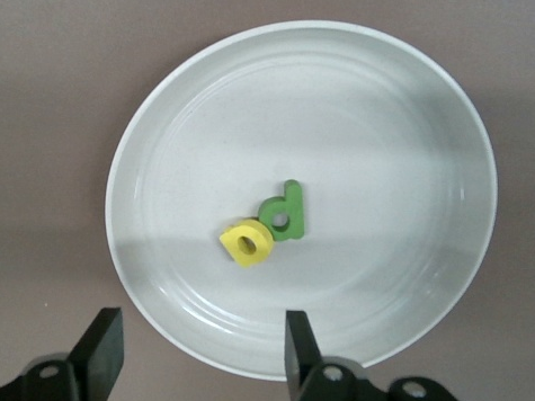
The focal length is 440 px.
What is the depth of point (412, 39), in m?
0.22
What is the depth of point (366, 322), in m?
0.26
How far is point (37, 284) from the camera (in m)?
0.26
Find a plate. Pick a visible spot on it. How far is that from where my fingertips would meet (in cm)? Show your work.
Where the fingertips would meet: at (206, 331), depth ≈ 16.4 cm
Plate: at (330, 106), depth ≈ 22.4 cm
Ahead = object depth - fingertip depth = 22.4 - 16.4 = 6.0 cm
Right of the fingertips ≈ 6.0 cm
Down from the fingertips ≈ -9.4 cm
Total distance = √(ahead² + right² + down²) = √(6.0² + 6.0² + (-9.4)²) = 12.7 cm
